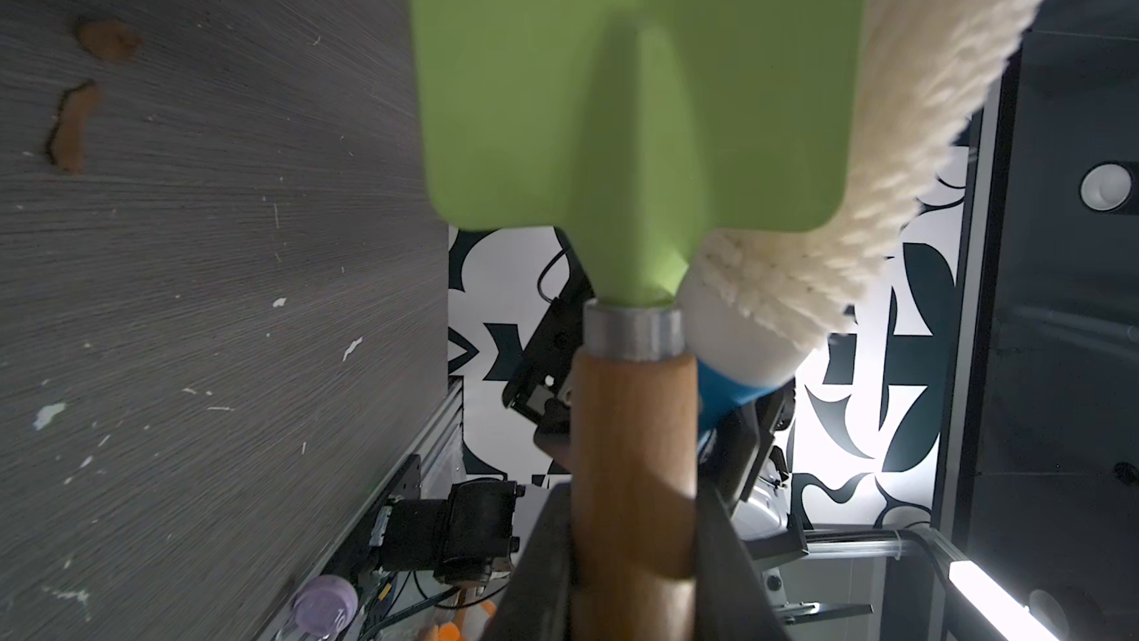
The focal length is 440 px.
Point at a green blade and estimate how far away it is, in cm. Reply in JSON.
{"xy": [636, 20], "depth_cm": 6.2}
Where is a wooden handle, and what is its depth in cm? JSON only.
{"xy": [632, 466], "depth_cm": 6.6}
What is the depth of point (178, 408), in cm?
23.5
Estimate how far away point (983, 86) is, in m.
0.078
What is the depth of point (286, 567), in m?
0.330
